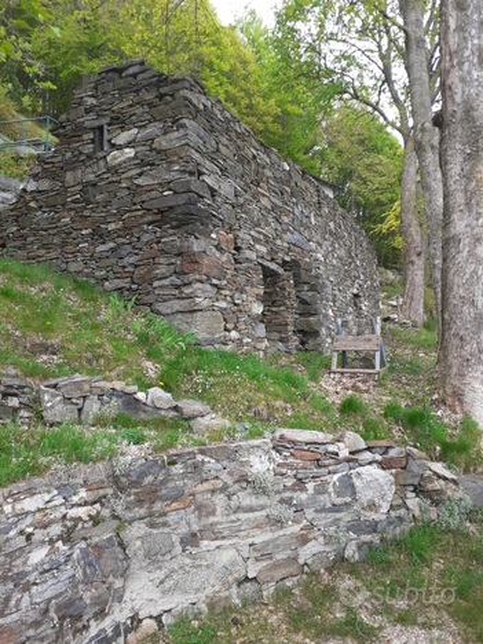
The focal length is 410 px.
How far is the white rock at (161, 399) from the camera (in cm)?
406.2
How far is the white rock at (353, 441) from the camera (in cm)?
433.6
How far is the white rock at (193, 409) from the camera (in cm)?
410.2
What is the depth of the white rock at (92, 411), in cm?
370.5
